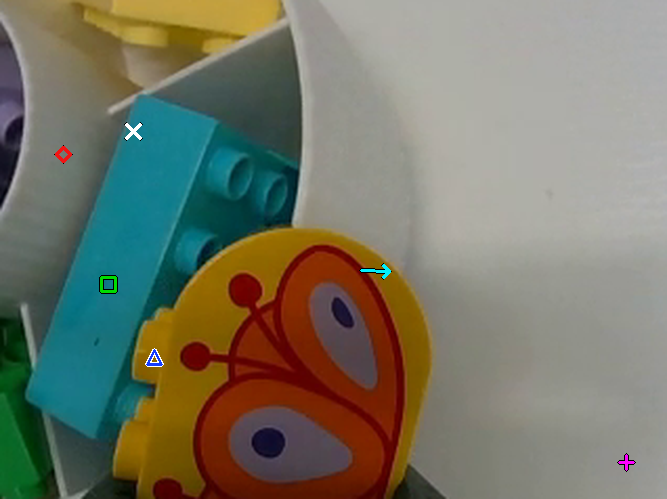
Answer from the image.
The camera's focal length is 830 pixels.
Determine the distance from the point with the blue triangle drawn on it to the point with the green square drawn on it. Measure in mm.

42 mm

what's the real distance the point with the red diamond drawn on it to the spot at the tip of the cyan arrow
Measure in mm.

71 mm

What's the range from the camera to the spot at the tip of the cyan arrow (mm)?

125 mm

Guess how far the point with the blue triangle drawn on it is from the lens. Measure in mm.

119 mm

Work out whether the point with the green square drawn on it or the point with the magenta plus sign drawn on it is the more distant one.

The point with the magenta plus sign drawn on it

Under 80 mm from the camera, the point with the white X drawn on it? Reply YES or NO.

NO

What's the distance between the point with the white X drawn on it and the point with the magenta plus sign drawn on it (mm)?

145 mm

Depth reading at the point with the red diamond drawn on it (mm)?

157 mm

